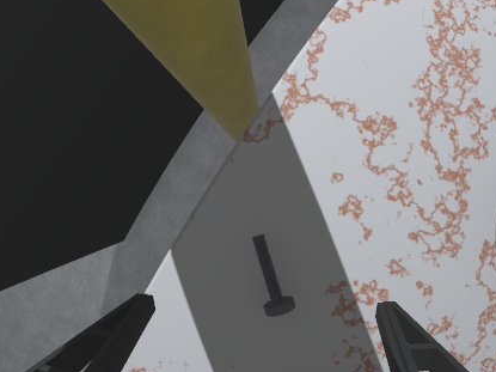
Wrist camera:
The forward offset of the bolt at 277,300 from the gripper's fingertips along the tool axis is 5.7 centimeters.
According to the wrist camera, the spot at 384,134 sits relative to the claw's center line at 3.5 centimeters up.
The side offset from the fingertips to the spot at 291,153 works out to 0.6 centimeters to the right.
